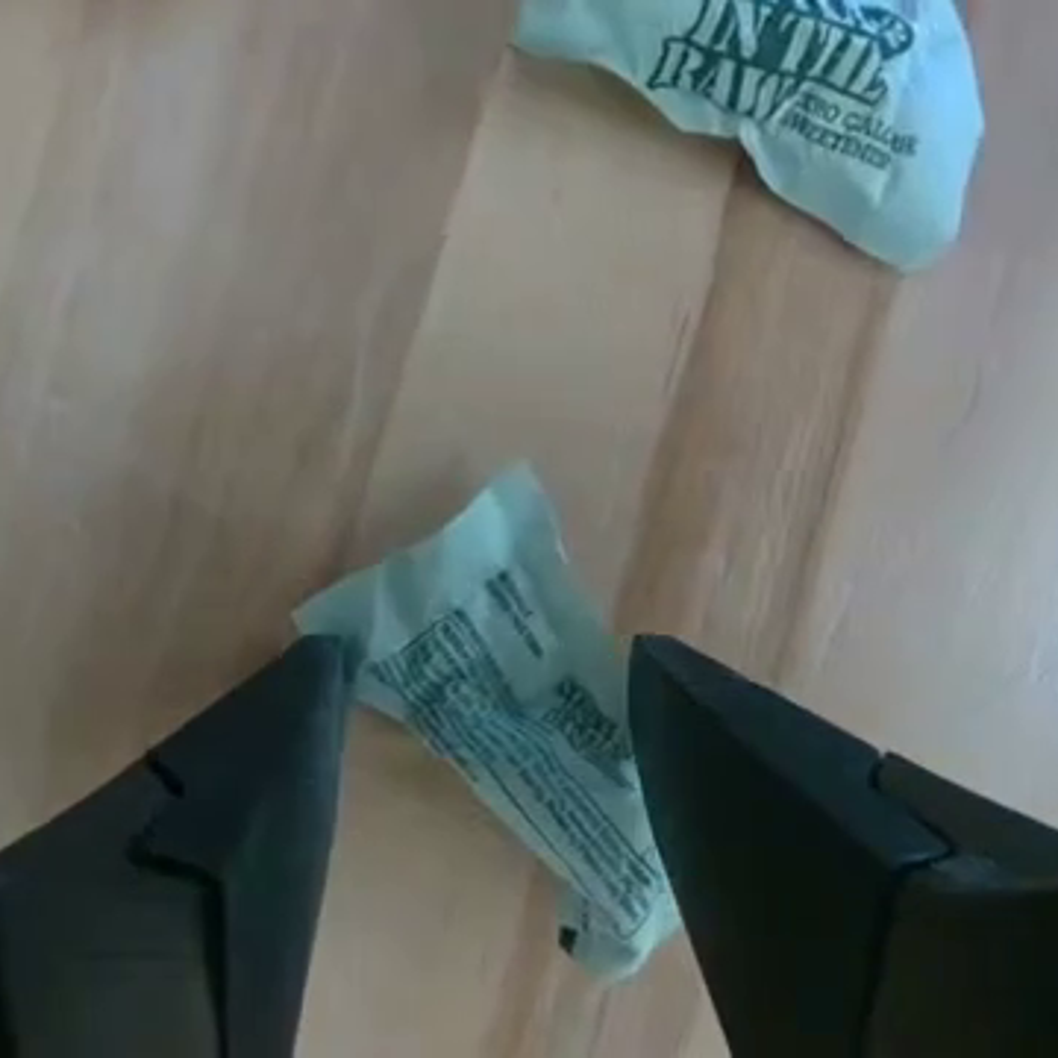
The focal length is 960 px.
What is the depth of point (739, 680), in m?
0.10
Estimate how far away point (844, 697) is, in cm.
11.6
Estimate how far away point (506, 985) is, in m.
0.11
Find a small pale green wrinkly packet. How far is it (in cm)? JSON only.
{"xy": [495, 671], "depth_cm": 10.9}
